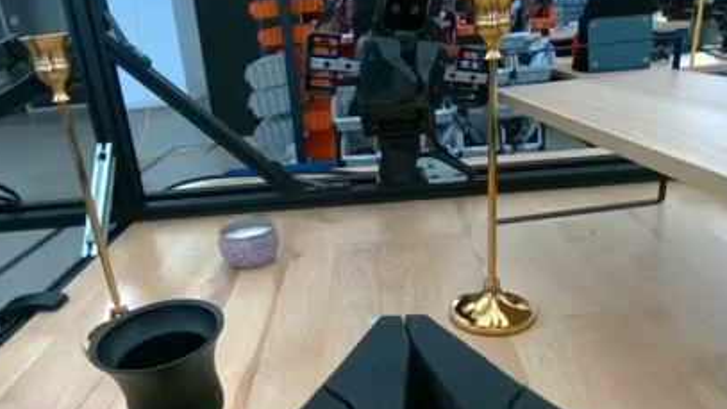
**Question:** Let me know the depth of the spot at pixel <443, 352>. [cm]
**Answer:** about 8.6 cm

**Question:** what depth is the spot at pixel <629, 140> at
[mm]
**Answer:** about 364 mm

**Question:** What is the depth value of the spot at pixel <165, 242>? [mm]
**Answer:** about 681 mm

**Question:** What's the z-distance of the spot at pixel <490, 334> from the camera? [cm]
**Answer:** about 43.3 cm

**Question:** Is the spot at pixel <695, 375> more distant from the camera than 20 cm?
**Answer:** yes

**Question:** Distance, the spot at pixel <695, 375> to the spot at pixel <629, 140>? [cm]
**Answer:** about 15.7 cm

